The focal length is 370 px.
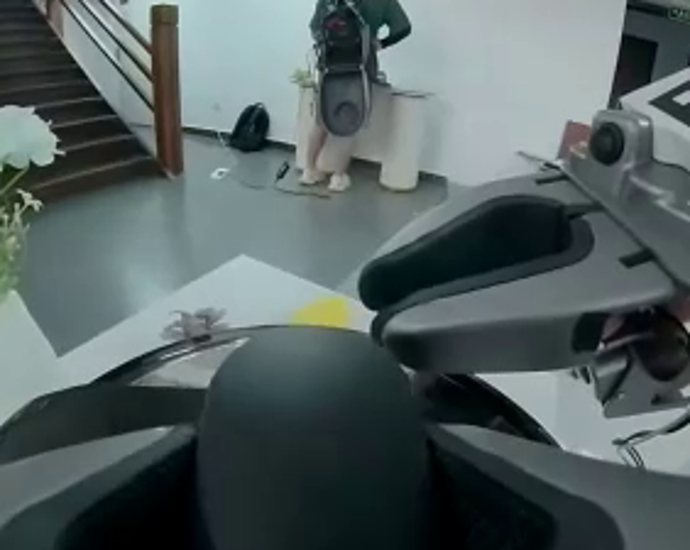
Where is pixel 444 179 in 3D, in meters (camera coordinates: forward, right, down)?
(3.037, 0.846, -0.797)

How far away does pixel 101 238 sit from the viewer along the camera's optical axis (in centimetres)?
172.7

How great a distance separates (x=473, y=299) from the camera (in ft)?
0.405

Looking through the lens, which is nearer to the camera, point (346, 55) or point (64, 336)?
point (64, 336)

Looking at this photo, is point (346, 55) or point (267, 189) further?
point (267, 189)

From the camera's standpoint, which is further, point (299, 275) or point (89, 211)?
point (89, 211)

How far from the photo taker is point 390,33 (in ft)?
6.927

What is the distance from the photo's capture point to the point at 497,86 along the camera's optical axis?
2.520 m

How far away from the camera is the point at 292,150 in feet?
11.676

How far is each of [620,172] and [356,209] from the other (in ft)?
7.482

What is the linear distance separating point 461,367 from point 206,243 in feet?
6.108

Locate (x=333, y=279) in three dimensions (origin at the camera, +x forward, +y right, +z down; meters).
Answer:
(1.665, -0.048, 0.023)

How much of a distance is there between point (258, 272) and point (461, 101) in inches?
104.16

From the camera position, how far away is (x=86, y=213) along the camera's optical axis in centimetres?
192.5

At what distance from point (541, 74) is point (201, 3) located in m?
3.466

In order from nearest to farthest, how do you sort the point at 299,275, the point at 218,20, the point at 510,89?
the point at 299,275, the point at 510,89, the point at 218,20

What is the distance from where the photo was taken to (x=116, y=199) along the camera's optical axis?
7.004 feet

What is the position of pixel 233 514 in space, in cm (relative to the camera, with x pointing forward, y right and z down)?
(7.9, -2.5, 5.8)

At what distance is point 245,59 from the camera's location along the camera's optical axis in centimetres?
332.4

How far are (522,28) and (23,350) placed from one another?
315.6 cm

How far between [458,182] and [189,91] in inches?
125.85

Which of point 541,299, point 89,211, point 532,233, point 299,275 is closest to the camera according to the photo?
point 541,299

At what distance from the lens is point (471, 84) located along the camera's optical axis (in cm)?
259.9
